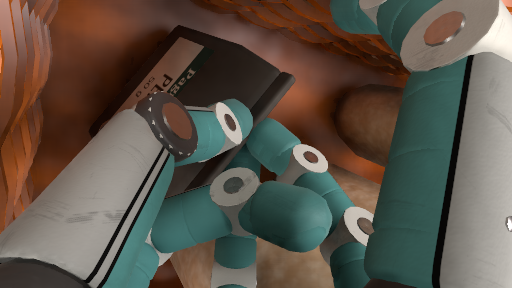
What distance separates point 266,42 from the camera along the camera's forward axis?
0.858 ft

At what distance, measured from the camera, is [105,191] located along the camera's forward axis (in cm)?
5.4

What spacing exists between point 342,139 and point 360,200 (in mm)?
101

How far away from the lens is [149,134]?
0.230ft

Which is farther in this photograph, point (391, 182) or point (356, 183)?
point (356, 183)

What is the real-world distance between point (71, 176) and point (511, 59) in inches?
3.00

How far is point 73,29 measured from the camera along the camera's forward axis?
193 millimetres

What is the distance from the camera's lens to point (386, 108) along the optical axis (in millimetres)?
265

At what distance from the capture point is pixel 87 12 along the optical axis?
0.194 metres

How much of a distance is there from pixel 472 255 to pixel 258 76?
117mm

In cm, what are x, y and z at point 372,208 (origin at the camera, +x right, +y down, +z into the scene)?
(7.9, 4.3, 22.3)

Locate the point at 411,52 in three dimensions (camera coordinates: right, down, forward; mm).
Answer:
(30, -18, 63)

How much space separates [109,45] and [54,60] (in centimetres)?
3.2

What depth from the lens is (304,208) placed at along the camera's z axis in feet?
0.296

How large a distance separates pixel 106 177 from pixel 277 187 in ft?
0.174

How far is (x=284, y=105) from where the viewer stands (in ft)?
0.946

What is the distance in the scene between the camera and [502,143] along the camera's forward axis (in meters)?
0.047

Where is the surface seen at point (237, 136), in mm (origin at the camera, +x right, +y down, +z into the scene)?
(-6, -3, 115)

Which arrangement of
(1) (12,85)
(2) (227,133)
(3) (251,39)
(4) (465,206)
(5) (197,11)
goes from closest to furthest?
(4) (465,206)
(1) (12,85)
(2) (227,133)
(5) (197,11)
(3) (251,39)

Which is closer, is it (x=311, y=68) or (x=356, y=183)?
(x=356, y=183)

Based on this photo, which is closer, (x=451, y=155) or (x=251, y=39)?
(x=451, y=155)

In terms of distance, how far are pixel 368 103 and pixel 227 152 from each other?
182 mm

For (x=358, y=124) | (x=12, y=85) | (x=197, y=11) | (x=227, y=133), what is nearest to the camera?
(x=12, y=85)
